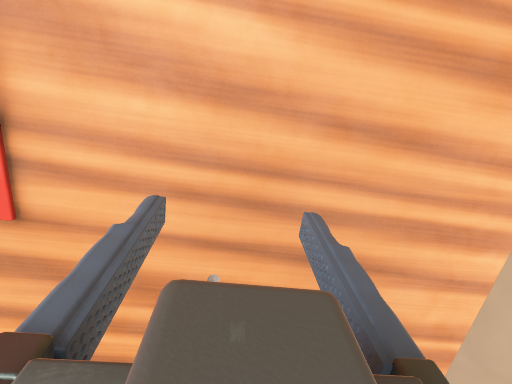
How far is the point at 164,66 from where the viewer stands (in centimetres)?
21.0

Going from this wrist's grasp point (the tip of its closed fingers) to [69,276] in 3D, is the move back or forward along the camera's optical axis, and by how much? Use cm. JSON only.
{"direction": "back", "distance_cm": 7.8}

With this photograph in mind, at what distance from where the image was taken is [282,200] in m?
0.26

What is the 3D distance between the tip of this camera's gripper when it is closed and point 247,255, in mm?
116

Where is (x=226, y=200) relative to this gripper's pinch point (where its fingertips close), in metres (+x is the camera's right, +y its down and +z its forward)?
(-0.014, -0.007, 0.084)

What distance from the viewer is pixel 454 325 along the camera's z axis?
32.3 cm

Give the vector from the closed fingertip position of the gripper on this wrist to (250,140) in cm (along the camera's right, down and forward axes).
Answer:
(0.8, -5.8, 6.6)

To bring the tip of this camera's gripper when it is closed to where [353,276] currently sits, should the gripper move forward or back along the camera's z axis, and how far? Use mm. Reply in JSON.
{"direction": "back", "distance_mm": 57}

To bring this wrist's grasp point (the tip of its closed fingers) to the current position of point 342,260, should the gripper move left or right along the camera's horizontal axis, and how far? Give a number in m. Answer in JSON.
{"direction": "right", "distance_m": 0.050}

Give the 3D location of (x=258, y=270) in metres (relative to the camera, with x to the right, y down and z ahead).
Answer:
(0.003, 0.079, 0.280)

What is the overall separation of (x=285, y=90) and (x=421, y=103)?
0.11 meters

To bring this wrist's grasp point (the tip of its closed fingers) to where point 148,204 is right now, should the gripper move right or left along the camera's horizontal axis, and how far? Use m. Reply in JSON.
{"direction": "left", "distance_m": 0.043}

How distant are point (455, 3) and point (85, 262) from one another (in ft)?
0.94

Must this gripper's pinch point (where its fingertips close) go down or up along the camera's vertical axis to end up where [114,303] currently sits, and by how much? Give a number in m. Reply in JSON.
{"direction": "down", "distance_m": 0.023}

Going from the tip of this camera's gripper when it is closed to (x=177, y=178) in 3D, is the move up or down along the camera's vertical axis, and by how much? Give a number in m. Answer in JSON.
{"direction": "up", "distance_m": 0.027}

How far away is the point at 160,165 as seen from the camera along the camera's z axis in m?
0.24

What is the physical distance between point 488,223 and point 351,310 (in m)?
0.27

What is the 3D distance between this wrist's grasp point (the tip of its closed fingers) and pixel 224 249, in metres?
0.11

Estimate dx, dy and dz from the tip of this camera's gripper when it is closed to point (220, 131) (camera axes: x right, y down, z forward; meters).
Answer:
(-0.017, -0.065, 0.062)

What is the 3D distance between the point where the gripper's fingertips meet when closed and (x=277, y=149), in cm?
9.2
